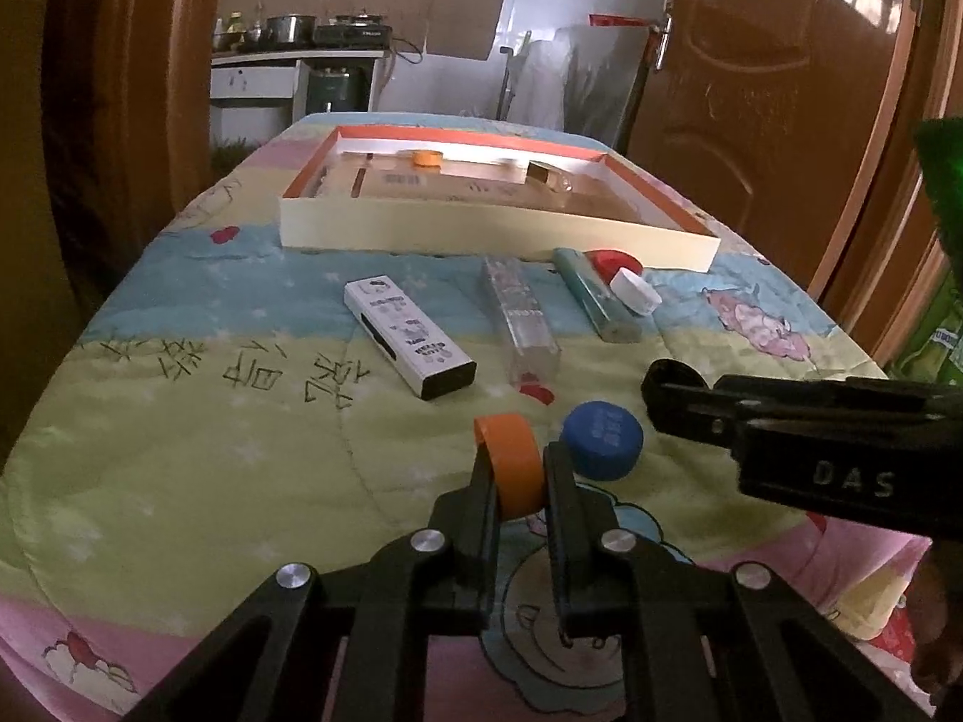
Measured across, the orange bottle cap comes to 1.3 cm.
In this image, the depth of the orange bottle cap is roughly 10.4 cm.
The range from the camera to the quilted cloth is 11.5 cm.
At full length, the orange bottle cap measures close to 2.7 cm.
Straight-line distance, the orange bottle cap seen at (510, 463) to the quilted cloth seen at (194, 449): 10.9 cm.
